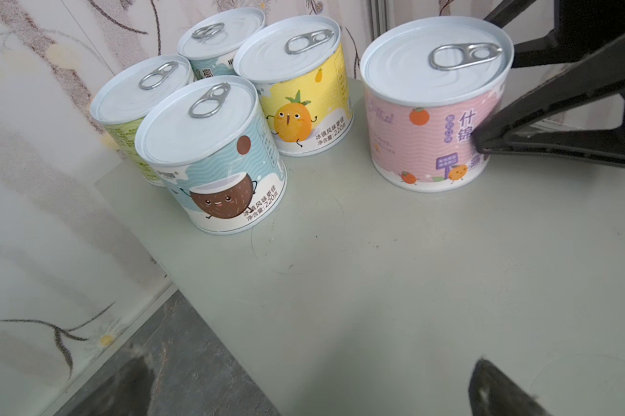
What's the grasp width for the pink can at pixel [437, 65], in inches? -> Approx. 2.5 inches.
From the camera, how far is the yellow orange-printed can at pixel [290, 57], in inches? -> Approx. 8.1 inches.
